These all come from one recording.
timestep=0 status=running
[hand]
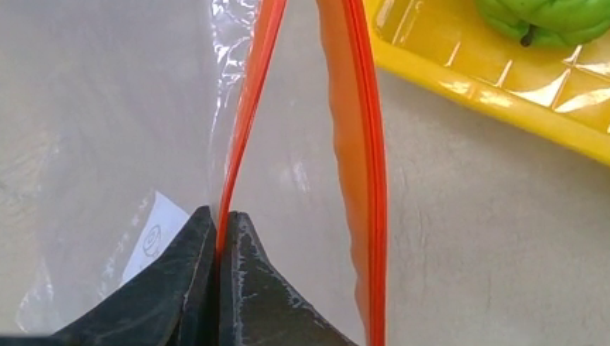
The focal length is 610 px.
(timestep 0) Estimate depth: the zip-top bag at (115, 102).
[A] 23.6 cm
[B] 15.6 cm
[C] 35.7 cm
C
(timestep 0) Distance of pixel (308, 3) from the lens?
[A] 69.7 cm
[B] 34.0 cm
B
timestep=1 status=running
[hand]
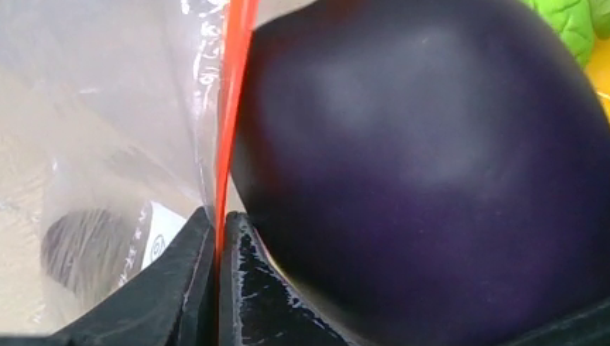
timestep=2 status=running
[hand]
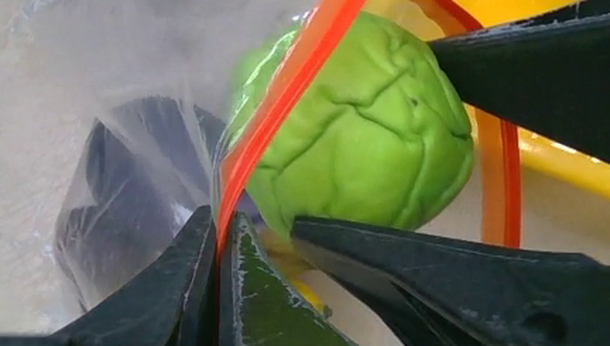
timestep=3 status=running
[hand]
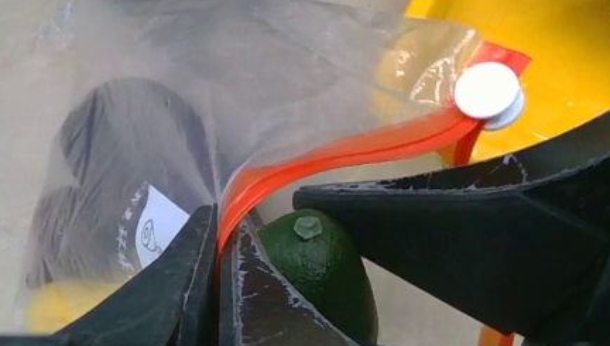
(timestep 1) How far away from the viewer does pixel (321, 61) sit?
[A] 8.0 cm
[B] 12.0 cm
B
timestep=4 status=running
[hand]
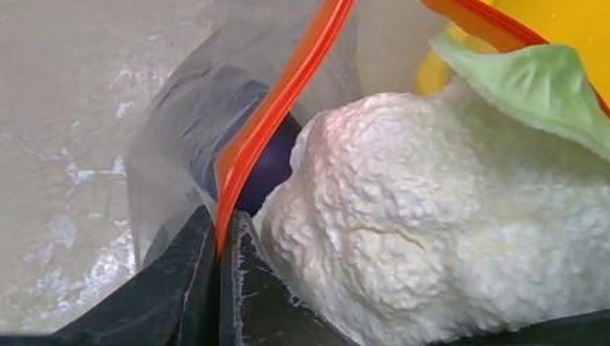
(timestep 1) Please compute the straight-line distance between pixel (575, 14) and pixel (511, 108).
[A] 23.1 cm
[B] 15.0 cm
A
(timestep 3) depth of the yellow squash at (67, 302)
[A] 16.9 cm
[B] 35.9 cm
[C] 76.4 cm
B
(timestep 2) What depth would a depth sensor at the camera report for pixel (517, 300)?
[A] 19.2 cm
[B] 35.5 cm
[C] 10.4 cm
C
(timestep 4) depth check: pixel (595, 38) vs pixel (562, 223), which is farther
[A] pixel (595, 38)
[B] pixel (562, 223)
A
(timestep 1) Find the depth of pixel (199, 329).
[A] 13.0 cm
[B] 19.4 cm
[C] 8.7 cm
C
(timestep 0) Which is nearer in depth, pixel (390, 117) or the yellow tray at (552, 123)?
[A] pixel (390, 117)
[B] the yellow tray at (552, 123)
B
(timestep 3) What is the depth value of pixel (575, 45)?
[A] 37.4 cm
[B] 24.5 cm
A
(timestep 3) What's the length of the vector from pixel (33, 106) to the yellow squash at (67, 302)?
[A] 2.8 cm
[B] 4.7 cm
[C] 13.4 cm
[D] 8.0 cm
C
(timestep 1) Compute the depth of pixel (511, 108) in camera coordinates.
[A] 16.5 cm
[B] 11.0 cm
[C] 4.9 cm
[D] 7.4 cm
B
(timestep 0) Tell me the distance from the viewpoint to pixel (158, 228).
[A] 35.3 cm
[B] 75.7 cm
A
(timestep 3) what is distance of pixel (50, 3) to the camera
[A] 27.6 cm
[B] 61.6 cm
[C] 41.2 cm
C
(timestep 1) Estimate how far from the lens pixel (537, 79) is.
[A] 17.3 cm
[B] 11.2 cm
B
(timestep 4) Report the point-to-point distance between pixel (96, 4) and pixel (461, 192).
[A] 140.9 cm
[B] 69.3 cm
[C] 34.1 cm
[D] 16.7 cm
C
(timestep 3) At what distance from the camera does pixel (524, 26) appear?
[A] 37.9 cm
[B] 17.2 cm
A
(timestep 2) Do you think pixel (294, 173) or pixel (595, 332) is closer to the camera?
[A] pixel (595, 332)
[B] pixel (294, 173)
A
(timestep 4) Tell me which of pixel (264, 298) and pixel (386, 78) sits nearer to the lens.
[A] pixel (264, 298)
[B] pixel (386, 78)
A
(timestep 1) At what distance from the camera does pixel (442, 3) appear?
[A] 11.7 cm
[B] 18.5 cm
A
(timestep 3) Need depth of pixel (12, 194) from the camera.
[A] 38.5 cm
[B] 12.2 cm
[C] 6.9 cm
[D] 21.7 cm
A
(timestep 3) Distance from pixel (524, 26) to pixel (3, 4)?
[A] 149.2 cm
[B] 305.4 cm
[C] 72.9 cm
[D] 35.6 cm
D
